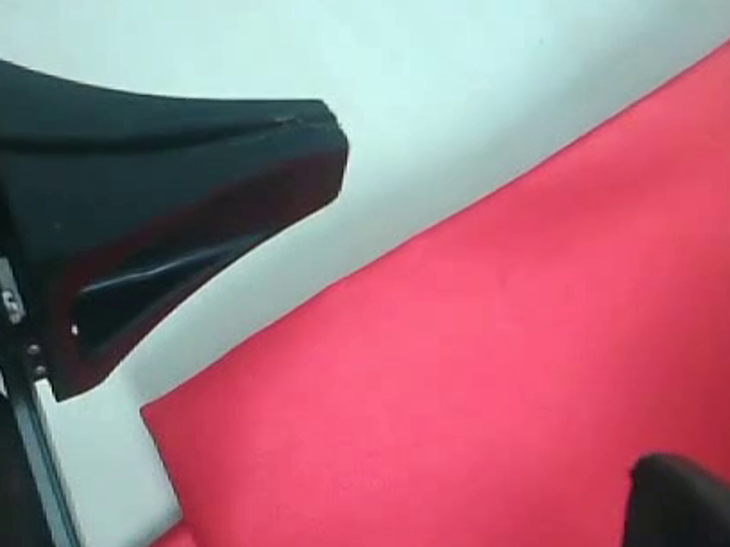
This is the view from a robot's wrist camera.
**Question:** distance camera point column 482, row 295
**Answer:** The estimated depth of point column 482, row 295 from the camera is 12.4 inches.

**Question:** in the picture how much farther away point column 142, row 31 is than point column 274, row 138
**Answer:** How much farther point column 142, row 31 is than point column 274, row 138 from the camera: 9.0 inches.

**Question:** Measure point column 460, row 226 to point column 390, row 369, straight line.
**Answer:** The distance of point column 460, row 226 from point column 390, row 369 is about 2.3 inches.

